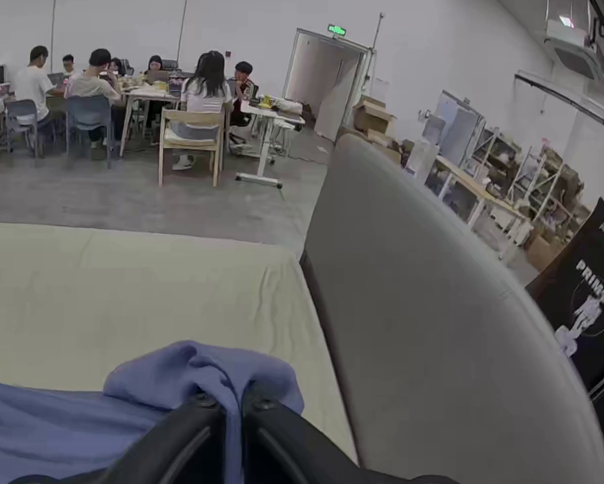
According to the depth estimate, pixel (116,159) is 2.54 metres from the camera.
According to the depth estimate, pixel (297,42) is 4.50 metres from the camera.
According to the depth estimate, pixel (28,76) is 1.56 metres from the camera.
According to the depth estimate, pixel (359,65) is 5.11 metres from the camera.
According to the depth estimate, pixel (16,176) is 1.77 metres from the camera.
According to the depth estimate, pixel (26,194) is 1.60 metres from the camera.
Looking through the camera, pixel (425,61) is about 5.19 metres away.
